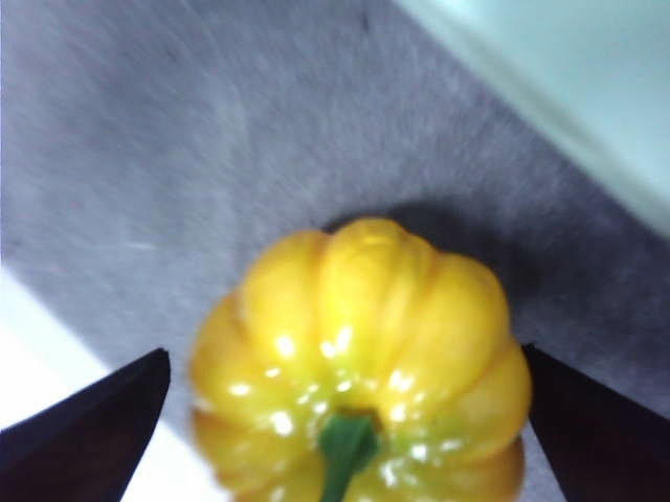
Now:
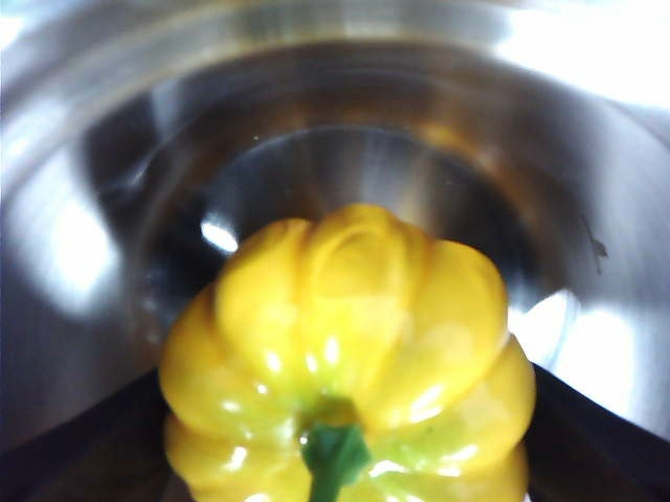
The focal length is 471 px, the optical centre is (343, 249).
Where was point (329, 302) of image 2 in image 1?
moved
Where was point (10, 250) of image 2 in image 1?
out of view
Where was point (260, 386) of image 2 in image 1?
moved
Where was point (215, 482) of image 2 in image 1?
moved
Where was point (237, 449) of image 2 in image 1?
moved
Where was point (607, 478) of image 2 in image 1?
on the gripper
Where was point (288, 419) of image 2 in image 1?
moved
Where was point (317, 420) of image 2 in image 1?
moved
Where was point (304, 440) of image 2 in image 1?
moved
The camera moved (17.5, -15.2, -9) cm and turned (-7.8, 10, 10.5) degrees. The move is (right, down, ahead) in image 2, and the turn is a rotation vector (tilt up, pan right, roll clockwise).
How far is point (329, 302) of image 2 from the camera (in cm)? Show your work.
Match in image 1: it moved, so can't triangulate
Depth: about 8.0 cm
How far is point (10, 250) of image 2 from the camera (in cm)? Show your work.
Match in image 1: out of view, so can't triangulate
Depth: about 12.5 cm
